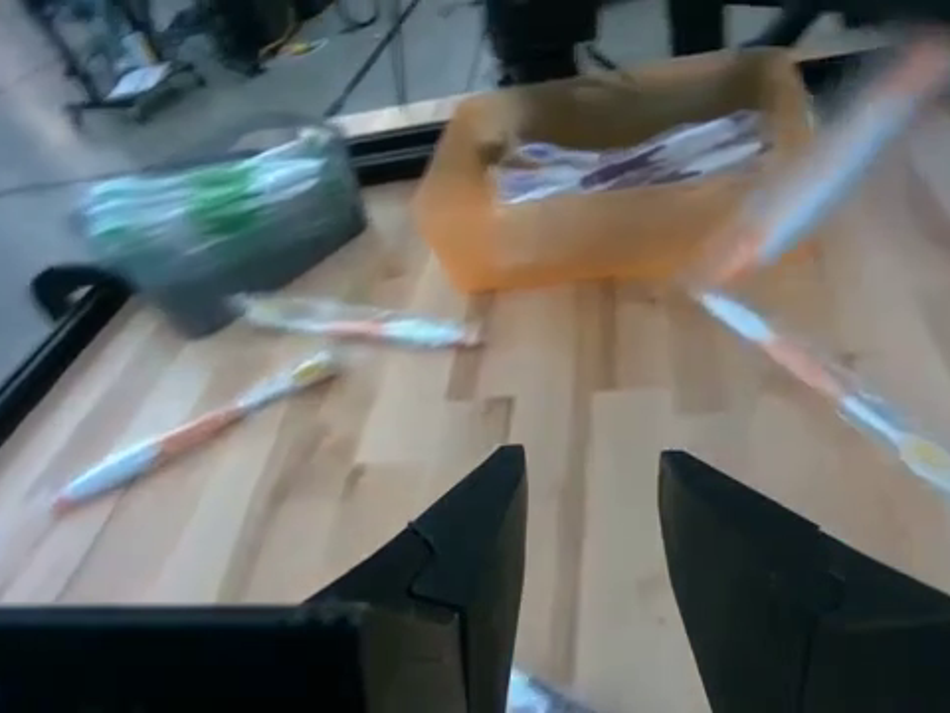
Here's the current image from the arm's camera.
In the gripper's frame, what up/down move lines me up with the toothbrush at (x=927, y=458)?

Shift 3.2 inches down.

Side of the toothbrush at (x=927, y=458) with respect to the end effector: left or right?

Right, I think.

